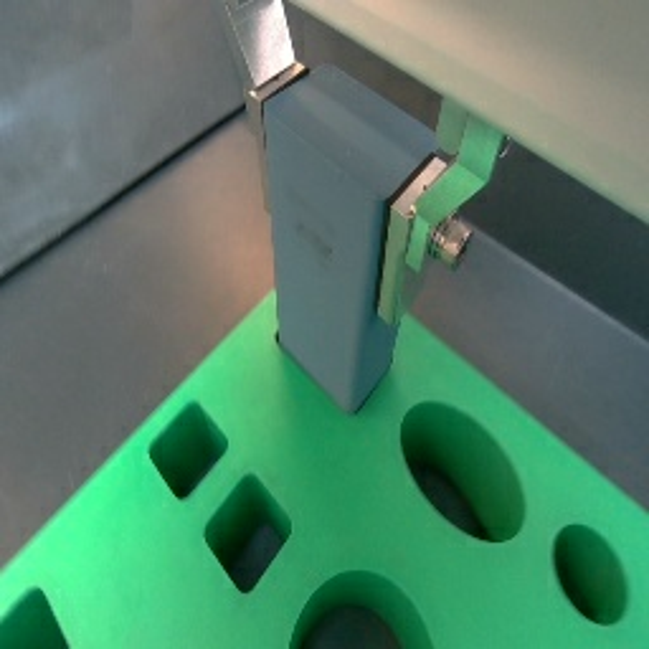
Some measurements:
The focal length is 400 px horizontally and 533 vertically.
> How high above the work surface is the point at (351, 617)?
0 mm.
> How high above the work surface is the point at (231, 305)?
0 mm.
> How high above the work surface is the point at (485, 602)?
49 mm.
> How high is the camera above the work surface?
211 mm.
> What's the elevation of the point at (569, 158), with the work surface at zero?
172 mm.
